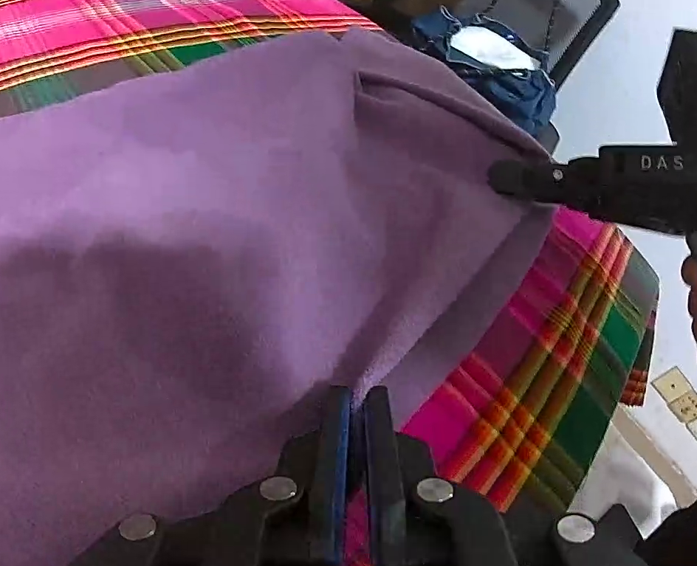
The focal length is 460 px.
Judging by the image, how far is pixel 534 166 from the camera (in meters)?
0.221

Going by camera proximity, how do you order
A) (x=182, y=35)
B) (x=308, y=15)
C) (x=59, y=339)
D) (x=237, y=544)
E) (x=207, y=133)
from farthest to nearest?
1. (x=308, y=15)
2. (x=182, y=35)
3. (x=207, y=133)
4. (x=59, y=339)
5. (x=237, y=544)

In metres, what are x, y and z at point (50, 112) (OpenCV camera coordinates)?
(-0.122, -0.069, 0.146)

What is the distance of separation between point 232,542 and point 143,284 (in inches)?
3.58

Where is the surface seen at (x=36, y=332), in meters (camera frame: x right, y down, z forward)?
(-0.093, 0.015, 0.111)

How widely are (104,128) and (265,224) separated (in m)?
0.079

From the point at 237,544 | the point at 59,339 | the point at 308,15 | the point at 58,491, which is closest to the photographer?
the point at 237,544

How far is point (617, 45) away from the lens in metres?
0.729

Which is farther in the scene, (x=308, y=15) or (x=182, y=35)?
(x=308, y=15)

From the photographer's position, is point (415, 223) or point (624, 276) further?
point (624, 276)

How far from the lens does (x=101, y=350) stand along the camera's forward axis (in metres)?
0.117

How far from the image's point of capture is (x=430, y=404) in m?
0.152

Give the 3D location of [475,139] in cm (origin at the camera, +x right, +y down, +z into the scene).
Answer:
(7.2, -8.1, 23.9)

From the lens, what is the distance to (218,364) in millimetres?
127

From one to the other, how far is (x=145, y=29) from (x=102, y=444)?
0.258m

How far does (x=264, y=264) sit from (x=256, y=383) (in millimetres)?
40

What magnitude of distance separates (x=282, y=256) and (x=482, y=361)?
88 millimetres

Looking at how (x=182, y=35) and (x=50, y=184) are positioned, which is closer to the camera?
(x=50, y=184)

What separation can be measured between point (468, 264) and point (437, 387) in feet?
0.199

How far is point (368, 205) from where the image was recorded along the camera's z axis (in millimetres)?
189

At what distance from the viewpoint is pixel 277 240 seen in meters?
0.156

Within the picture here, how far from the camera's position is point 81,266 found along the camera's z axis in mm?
125

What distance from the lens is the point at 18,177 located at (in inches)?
5.11
